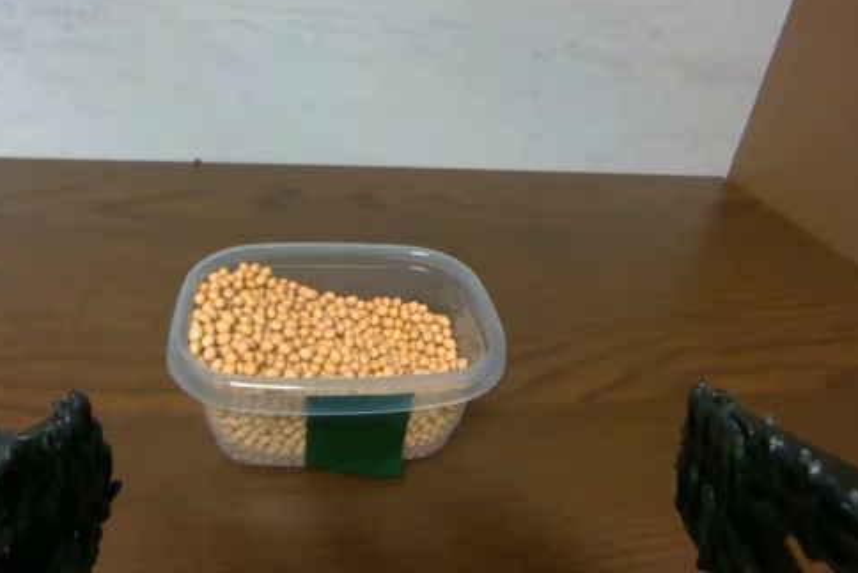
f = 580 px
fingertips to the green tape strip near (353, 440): 18 centimetres.
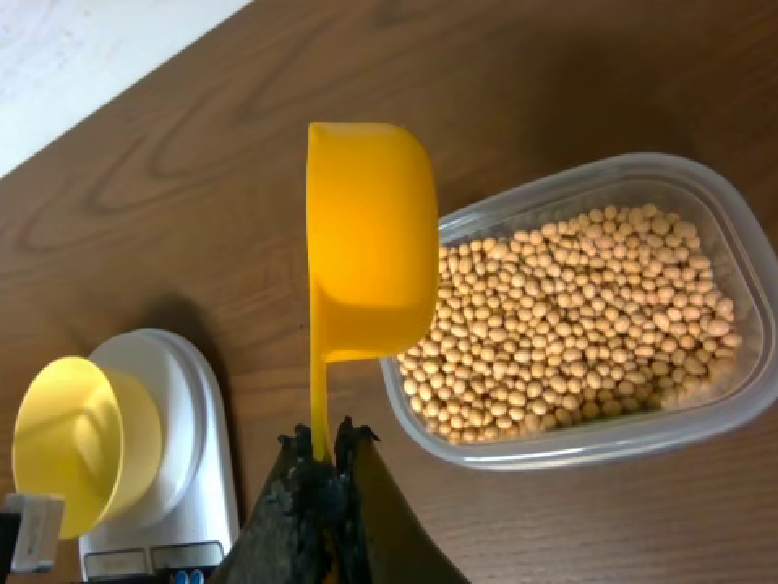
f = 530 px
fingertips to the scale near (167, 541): 32 centimetres.
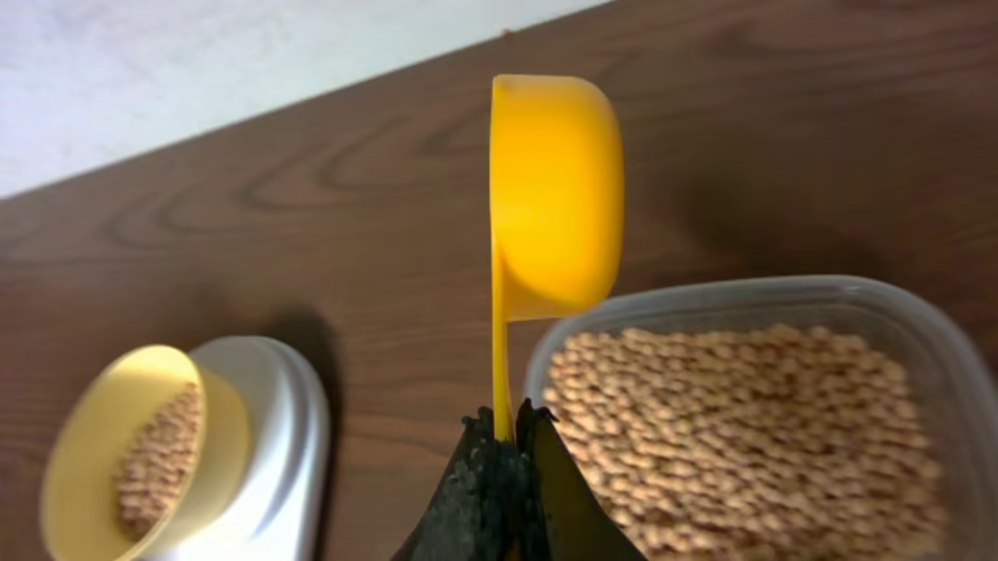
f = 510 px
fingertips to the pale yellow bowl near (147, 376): 31 centimetres.
